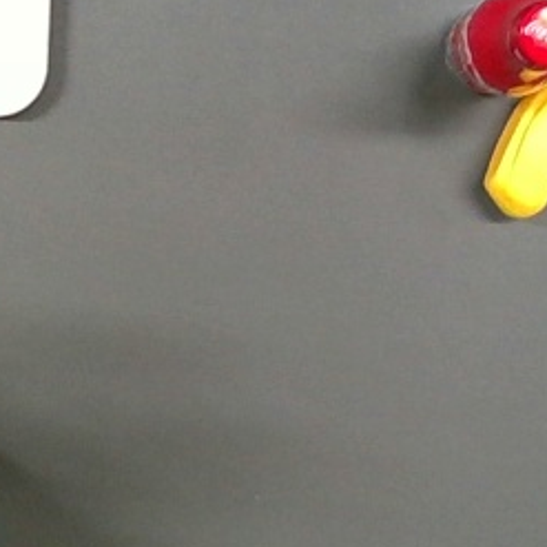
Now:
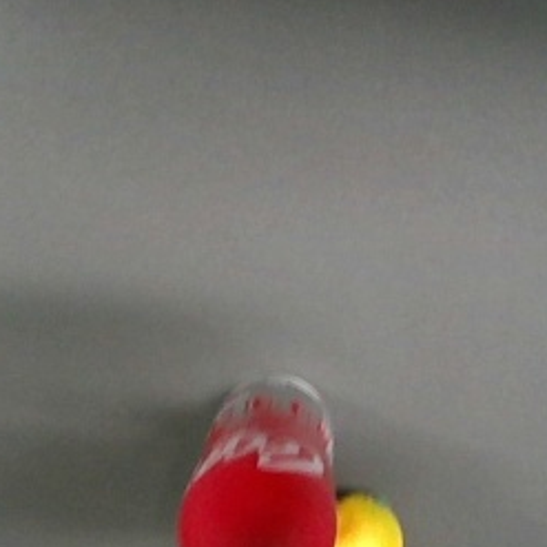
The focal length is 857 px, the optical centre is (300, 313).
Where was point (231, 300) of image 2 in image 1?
out of view
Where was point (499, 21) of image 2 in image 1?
out of view
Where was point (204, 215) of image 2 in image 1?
out of view
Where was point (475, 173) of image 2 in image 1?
out of view
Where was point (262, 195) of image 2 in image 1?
out of view
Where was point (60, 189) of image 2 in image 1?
out of view
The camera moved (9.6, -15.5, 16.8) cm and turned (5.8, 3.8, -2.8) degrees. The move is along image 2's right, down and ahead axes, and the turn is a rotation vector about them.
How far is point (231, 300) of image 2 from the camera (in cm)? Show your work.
Same point in image 1: out of view, so can't triangulate
Estimated depth ≈ 36.2 cm
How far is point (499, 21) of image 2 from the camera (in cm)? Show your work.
Same point in image 1: out of view, so can't triangulate
Estimated depth ≈ 34.6 cm
